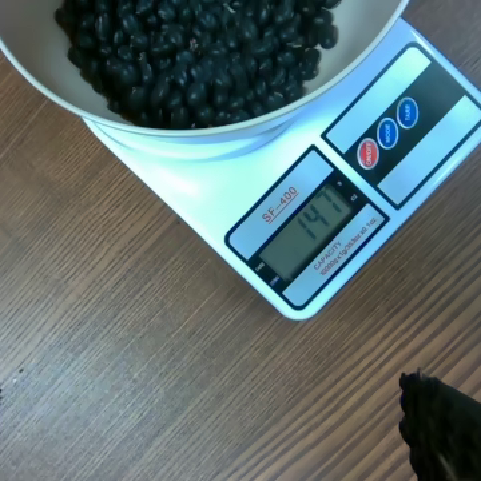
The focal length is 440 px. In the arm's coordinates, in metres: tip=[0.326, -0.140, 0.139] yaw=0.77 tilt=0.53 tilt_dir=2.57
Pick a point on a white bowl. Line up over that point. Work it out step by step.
White bowl: at (31, 39)
Spot straight below the gripper: (244, 318)
Offset right in the picture ≈ -0.084 m
Offset up in the picture ≈ 0.122 m
Picture right, in the arm's axes = (cos(yaw), sin(yaw)) = (cos(0.77), sin(0.77)) = (0.718, 0.696)
Picture up, in the arm's axes = (-sin(yaw), cos(yaw)) = (-0.696, 0.718)
Move = offset right × picture right + offset up × picture up = -0.084 × (0.718, 0.696) + 0.122 × (-0.696, 0.718) = (-0.145, 0.029) m
Goal = tip + move = (0.326, -0.140) + (-0.145, 0.029) = (0.181, -0.111) m
Distance to move = √((-0.145)² + 0.029²) = 0.148 m
Lined up to begin with (within 0.02 m)? 0.148 ≥ 0.02, so no
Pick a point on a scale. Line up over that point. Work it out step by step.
Scale: at (298, 205)
Spot straight below the gripper: (244, 318)
Offset right in the picture ≈ 0.029 m
Offset up in the picture ≈ 0.060 m
Picture right, in the arm's axes = (cos(yaw), sin(yaw)) = (cos(0.77), sin(0.77)) = (0.718, 0.696)
Picture up, in the arm's axes = (-sin(yaw), cos(yaw)) = (-0.696, 0.718)
Move = offset right × picture right + offset up × picture up = 0.029 × (0.718, 0.696) + 0.060 × (-0.696, 0.718) = (-0.021, 0.063) m
Goal = tip + move = (0.326, -0.140) + (-0.021, 0.063) = (0.305, -0.077) m
Distance to move = √((-0.021)² + 0.063²) = 0.066 m
Lined up to begin with (within 0.02 m)? 0.066 ≥ 0.02, so no
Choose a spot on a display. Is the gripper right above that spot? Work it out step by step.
Display: at (322, 215)
Spot straight below the gripper: (244, 318)
Offset right in the picture ≈ 0.041 m
Offset up in the picture ≈ 0.055 m
Picture right, in the arm's axes = (cos(yaw), sin(yaw)) = (cos(0.77), sin(0.77)) = (0.718, 0.696)
Picture up, in the arm's axes = (-sin(yaw), cos(yaw)) = (-0.696, 0.718)
Move = offset right × picture right + offset up × picture up = 0.041 × (0.718, 0.696) + 0.055 × (-0.696, 0.718) = (-0.009, 0.068) m
Goal = tip + move = (0.326, -0.140) + (-0.009, 0.068) = (0.317, -0.072) m
Distance to move = √((-0.009)² + 0.068²) = 0.069 m
Lined up (within 0.02 m)? 0.069 ≥ 0.02, so no
